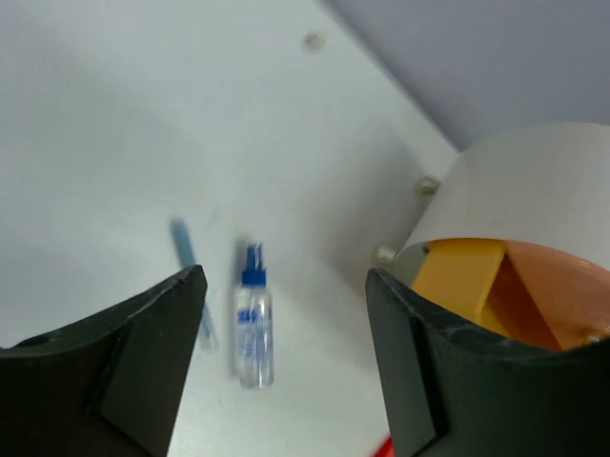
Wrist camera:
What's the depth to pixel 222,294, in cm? Looks like 35.5 cm.
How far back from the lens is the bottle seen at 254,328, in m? The camera is 0.352 m from the bottle seen at 254,328.
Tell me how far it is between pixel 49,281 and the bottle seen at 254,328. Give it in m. Just about 0.172 m.
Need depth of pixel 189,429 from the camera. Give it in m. Maybe 0.328 m.
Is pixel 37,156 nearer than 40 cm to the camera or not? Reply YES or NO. YES.
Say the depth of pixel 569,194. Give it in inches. I'd say 12.3 in.
